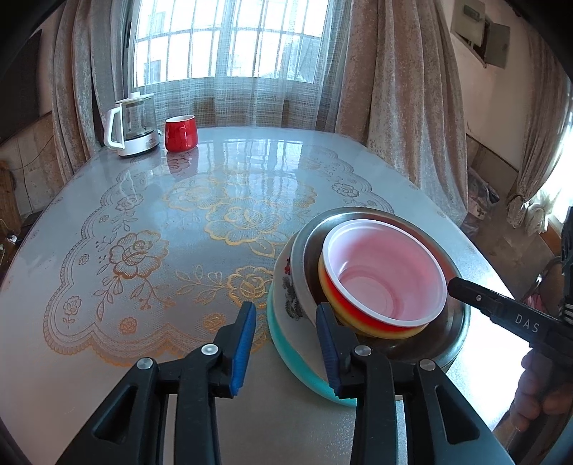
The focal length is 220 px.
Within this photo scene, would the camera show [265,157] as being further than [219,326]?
Yes

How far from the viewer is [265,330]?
0.641ft

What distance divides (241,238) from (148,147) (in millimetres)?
446

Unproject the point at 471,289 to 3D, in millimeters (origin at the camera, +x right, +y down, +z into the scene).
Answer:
(156, 33, 133)

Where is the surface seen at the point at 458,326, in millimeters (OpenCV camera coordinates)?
(146, 64, 134)

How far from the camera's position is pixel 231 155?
0.482 meters

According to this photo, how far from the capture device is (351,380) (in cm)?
6.5

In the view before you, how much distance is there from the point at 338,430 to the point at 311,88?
117.6 centimetres

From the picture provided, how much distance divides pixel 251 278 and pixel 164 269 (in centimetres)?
10.4

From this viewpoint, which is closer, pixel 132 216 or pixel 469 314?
pixel 469 314

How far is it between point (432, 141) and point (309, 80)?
709 mm

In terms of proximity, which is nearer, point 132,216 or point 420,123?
point 132,216

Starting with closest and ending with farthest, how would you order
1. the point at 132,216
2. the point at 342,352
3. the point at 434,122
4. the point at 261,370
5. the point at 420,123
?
the point at 342,352 < the point at 261,370 < the point at 132,216 < the point at 420,123 < the point at 434,122

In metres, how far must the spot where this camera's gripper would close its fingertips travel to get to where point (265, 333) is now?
0.078

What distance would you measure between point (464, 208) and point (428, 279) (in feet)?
4.900

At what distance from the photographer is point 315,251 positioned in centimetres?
17.9

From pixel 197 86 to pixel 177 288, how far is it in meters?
0.999

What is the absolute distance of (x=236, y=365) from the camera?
7.3cm

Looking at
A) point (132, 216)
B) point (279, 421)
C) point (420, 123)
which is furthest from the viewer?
point (420, 123)

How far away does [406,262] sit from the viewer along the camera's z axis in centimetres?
19.8

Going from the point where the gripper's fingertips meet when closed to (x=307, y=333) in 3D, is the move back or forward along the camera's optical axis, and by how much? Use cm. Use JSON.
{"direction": "forward", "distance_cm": 1.9}

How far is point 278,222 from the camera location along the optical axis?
0.314 meters

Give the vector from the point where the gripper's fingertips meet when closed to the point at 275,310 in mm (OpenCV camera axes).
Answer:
(-7, 10, 27)

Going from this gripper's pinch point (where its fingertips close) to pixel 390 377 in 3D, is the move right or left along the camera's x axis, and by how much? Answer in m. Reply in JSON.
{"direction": "right", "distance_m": 0.036}

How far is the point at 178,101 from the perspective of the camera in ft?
2.379

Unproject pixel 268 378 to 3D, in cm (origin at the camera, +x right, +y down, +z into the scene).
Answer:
(-1.4, 10.8, 16.2)

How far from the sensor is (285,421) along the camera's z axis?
0.136 meters
